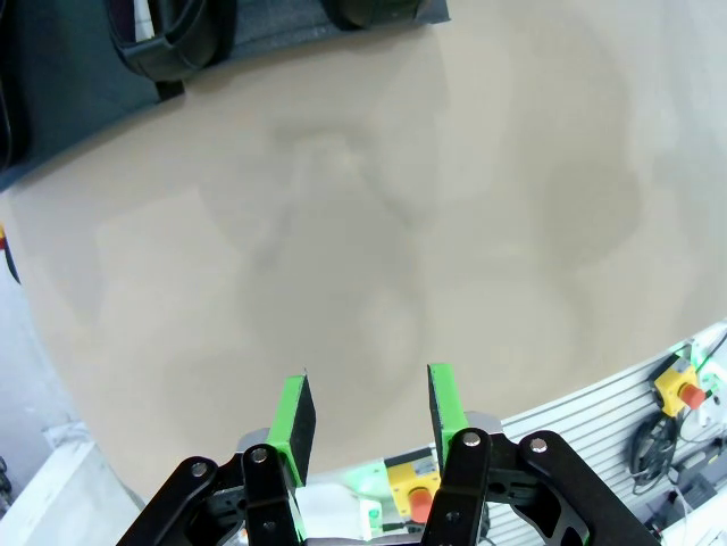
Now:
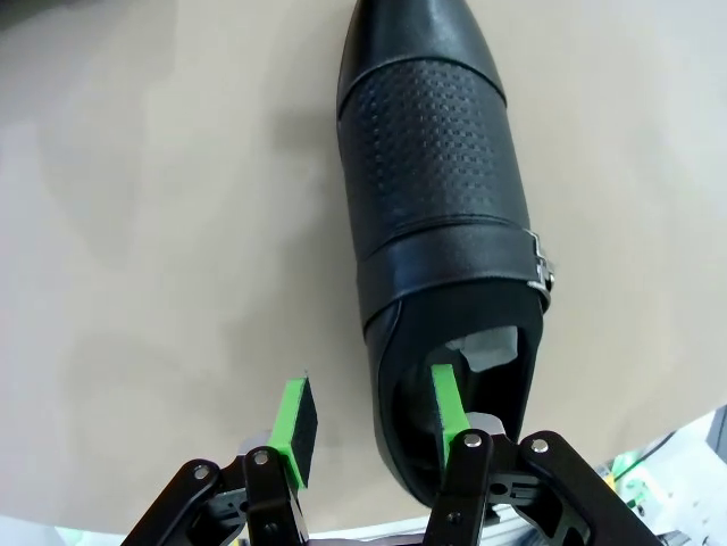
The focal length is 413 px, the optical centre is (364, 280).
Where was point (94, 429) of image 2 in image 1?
[388, 359]
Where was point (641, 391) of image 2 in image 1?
[705, 283]
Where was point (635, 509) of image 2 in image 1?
[712, 399]
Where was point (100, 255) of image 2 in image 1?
[409, 226]
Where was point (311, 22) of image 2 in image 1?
[520, 78]
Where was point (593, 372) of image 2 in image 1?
[677, 269]
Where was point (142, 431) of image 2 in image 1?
[428, 350]
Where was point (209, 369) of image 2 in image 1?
[481, 291]
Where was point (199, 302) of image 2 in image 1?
[477, 247]
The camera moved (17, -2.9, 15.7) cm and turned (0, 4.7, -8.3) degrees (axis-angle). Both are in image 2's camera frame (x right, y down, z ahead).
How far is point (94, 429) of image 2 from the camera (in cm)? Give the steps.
In image 1: (388, 359)
Lens distortion: too large to triangulate
Depth by eye: about 23.6 cm
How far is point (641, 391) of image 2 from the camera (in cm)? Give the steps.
In image 1: (705, 283)
Lens distortion: too large to triangulate
Depth by eye: about 28.6 cm
